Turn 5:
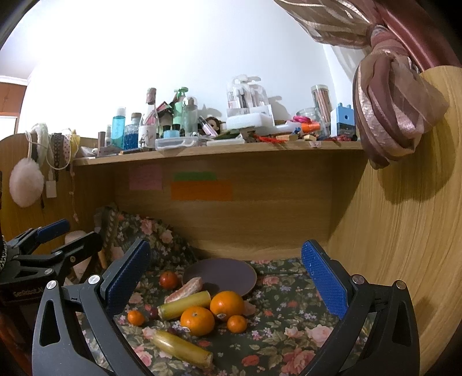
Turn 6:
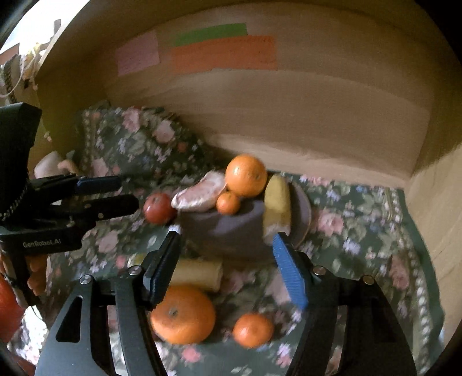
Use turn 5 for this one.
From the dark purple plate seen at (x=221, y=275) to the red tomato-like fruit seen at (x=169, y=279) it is 14.5cm.
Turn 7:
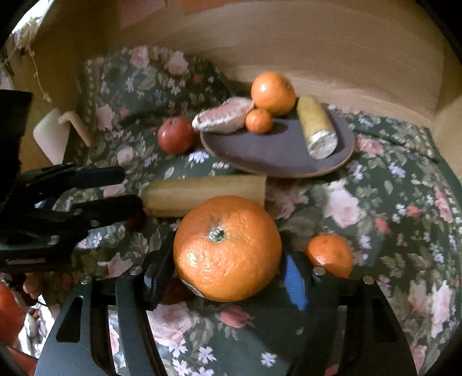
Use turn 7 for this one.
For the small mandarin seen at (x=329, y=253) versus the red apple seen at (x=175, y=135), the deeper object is the red apple.
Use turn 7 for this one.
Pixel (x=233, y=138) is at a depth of 21.4cm.
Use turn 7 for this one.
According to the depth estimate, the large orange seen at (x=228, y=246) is 7.6cm from the camera.
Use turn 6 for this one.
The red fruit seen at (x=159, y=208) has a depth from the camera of 24.3cm.
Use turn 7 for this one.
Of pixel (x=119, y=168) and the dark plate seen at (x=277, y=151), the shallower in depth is pixel (x=119, y=168).
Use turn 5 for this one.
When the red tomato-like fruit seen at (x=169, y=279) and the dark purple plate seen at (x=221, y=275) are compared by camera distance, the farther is the dark purple plate.
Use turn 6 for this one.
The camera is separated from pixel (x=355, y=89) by 19.5cm.
